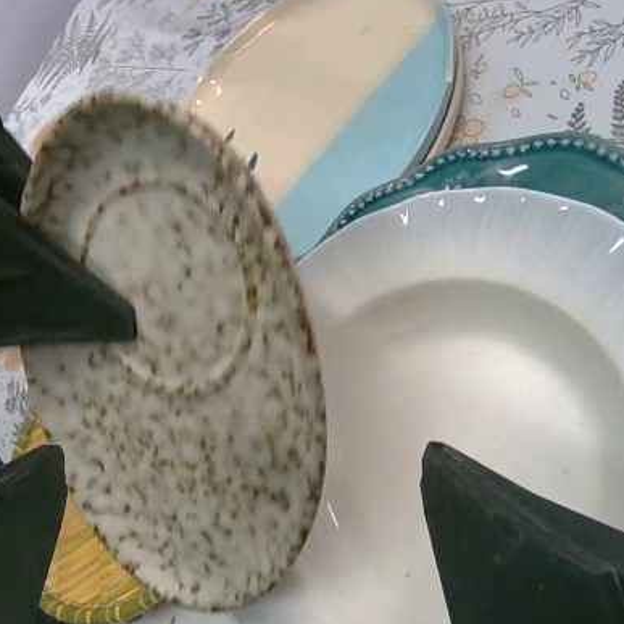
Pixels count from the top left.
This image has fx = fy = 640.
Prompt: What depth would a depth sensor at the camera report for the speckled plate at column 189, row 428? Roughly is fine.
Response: The image puts the speckled plate at column 189, row 428 at a depth of 8 inches.

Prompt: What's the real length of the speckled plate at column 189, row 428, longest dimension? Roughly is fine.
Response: The true length of the speckled plate at column 189, row 428, not its pixel size, is 7 inches.

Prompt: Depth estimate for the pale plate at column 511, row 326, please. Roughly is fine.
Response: The depth of the pale plate at column 511, row 326 is 8 inches.

